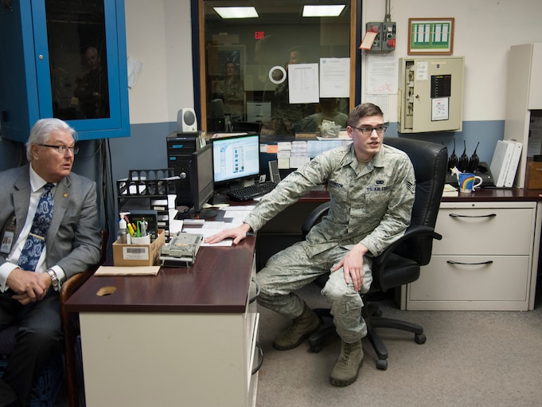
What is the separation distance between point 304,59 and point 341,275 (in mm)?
1838

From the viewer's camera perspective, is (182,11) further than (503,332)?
Yes

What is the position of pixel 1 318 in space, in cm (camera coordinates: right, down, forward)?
(-106, 45, 221)

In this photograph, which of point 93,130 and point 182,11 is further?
point 182,11

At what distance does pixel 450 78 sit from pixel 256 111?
4.27 ft

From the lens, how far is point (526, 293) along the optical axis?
334 cm

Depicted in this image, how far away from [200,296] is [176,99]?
7.41 ft

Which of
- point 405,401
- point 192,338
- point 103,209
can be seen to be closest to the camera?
point 192,338

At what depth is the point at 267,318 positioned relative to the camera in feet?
10.8

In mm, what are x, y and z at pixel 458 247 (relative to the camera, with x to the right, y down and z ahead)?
(1091, 254, 3298)

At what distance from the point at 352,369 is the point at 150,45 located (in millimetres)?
2403

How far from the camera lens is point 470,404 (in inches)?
96.1

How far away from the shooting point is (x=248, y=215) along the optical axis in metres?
2.61

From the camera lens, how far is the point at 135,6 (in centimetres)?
364

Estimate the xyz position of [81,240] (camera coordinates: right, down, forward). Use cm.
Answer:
(-79, 15, 236)

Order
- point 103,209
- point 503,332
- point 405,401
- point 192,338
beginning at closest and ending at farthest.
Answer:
1. point 192,338
2. point 405,401
3. point 503,332
4. point 103,209

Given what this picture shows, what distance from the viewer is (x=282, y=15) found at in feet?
12.6

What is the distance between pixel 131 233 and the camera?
2091 mm

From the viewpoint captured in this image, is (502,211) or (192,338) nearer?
(192,338)

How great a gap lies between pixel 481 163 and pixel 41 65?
2688 mm

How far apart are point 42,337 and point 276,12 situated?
2650mm

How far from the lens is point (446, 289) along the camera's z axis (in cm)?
335

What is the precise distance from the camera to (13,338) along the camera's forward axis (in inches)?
85.0
